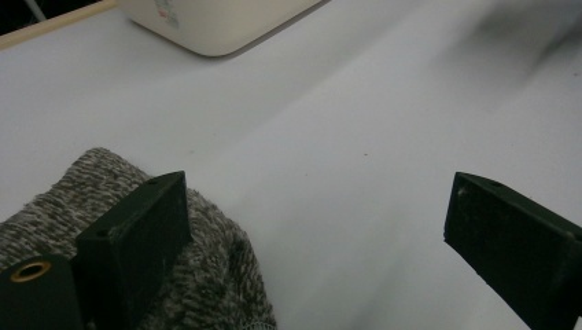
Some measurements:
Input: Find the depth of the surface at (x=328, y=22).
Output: The depth is 0.316 meters.
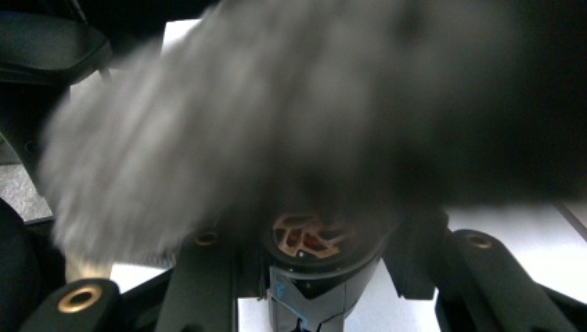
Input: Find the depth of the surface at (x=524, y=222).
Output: The depth is 0.218 meters.
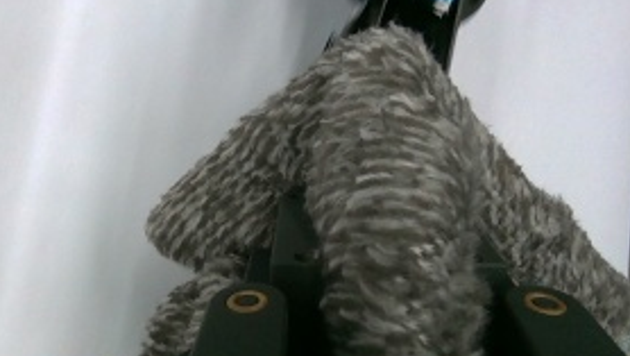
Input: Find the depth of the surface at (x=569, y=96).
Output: The depth is 0.197 meters.
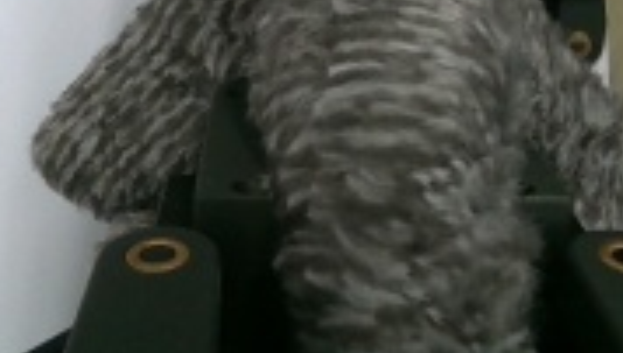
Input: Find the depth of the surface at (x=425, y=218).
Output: The depth is 0.071 meters.
